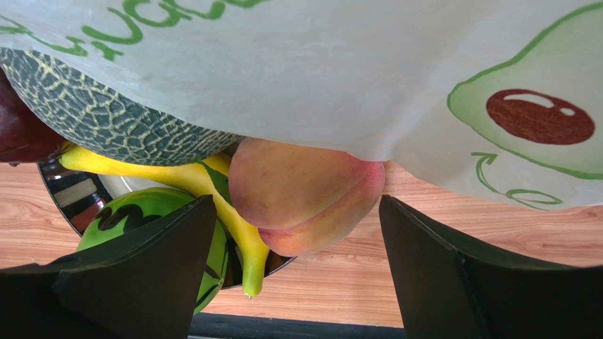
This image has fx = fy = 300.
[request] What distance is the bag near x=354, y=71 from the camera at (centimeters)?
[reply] Approximately 7.5 centimeters.
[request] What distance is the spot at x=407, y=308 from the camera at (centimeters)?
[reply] Approximately 11.1 centimeters.
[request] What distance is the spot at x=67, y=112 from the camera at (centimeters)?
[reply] Approximately 10.7 centimeters.
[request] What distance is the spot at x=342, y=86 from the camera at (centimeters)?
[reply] Approximately 8.1 centimeters.
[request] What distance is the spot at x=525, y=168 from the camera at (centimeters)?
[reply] Approximately 9.3 centimeters.
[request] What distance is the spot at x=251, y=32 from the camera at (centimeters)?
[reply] Approximately 6.4 centimeters.
